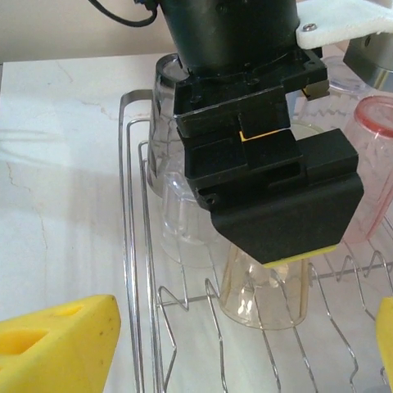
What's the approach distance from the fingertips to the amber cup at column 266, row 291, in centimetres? 12 centimetres.
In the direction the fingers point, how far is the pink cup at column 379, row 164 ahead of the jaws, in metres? 0.20 metres.
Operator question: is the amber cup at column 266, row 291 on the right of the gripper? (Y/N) Y.
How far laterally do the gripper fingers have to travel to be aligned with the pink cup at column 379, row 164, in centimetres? 12 centimetres right.
